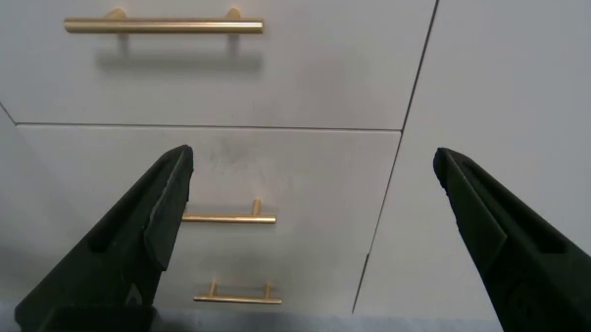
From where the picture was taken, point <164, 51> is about 25.5 centimeters away.
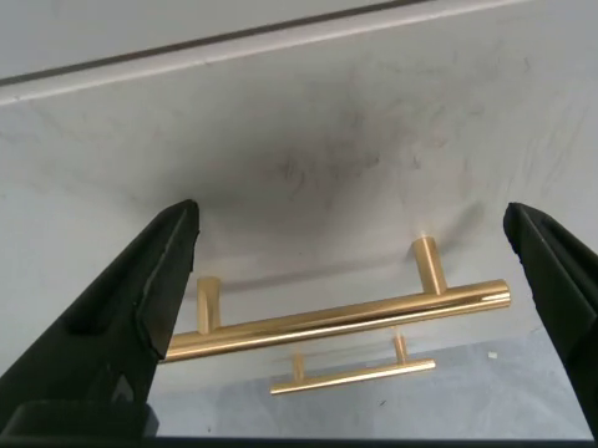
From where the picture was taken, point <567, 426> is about 51.0 centimeters away.
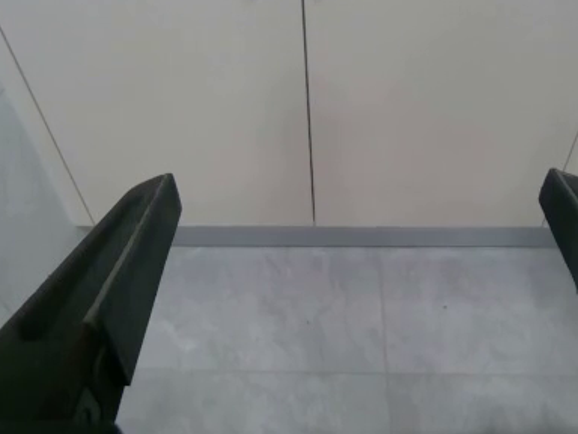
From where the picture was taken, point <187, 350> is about 89.9 centimeters away.
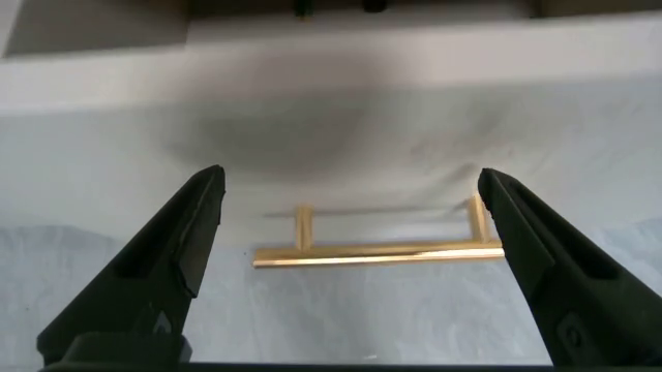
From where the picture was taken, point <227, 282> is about 66.7 centimeters away.
